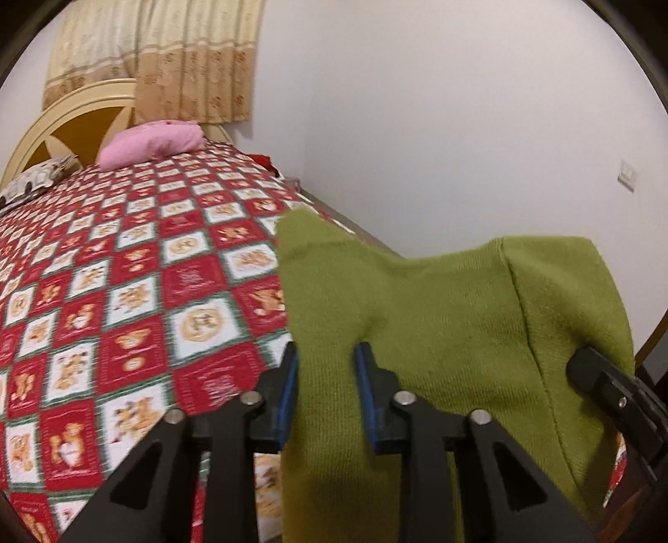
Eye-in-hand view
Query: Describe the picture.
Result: Black grippers hold up a green cloth item in a bedroom, beside a bed with a red and white checked cover and a pink pillow.
Query: What distance is the surface at x=331, y=135 from the camera at?
Result: Its depth is about 149.9 cm.
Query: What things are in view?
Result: A bed with a patterned cover, pillows, a headboard, curtains, a wall switch, a green cloth item and black gripper jaws.
Query: I'd like the distance from the camera to the pink pillow seen at x=150, y=144.
Result: I'd say 80.3 cm.
Query: Next: the red patchwork quilt seen at x=125, y=292 or the surface at x=367, y=178, which is closer to the camera?
Result: The red patchwork quilt seen at x=125, y=292 is closer to the camera.
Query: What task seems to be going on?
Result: Handling or folding a garment
